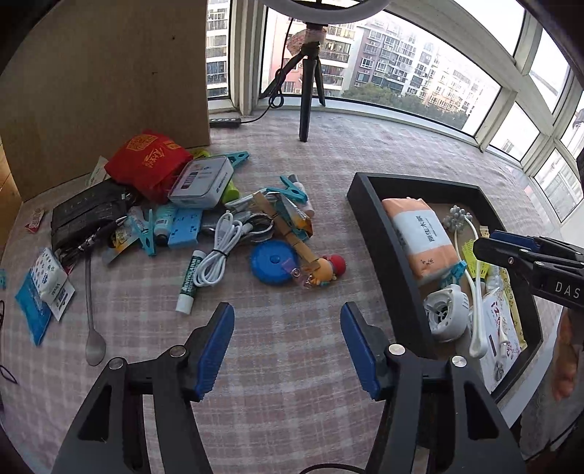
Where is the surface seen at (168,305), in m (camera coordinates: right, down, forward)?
(-0.127, 0.061, 0.206)

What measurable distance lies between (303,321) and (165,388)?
0.17 metres

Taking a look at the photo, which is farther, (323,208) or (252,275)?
(323,208)

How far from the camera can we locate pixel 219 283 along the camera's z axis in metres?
0.23

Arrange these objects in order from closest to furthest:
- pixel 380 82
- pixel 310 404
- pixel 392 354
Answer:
1. pixel 392 354
2. pixel 310 404
3. pixel 380 82

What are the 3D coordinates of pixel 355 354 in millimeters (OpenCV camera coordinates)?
(29, 46, 87)

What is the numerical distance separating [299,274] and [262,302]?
47 mm

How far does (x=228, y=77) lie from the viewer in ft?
1.20

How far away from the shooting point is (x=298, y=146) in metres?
0.37

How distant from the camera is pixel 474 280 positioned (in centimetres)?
24.6

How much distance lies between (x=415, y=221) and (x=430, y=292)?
0.09 meters

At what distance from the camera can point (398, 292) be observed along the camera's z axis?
0.690ft

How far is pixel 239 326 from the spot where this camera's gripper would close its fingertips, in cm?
10.0

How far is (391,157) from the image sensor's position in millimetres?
393

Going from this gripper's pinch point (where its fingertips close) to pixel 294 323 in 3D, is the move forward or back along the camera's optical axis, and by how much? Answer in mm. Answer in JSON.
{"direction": "forward", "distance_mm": 84}

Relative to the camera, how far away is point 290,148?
360 millimetres

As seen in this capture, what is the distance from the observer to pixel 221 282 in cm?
22.8

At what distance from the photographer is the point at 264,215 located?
0.25 m

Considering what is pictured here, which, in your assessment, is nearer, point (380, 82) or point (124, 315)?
point (124, 315)

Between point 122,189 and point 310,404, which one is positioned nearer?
point 310,404

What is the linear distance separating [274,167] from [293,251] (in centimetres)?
15.6

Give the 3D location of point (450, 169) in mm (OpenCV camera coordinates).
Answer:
(400, -192, 424)

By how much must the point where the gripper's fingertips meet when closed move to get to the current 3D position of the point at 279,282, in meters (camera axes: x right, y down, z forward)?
(-0.009, 0.001, 0.096)

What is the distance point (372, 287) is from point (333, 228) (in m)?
0.09

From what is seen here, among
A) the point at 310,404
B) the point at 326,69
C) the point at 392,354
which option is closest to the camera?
the point at 392,354

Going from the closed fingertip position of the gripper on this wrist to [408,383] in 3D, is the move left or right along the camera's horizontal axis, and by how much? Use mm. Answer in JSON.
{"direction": "right", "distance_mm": 39}

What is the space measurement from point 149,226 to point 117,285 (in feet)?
0.27
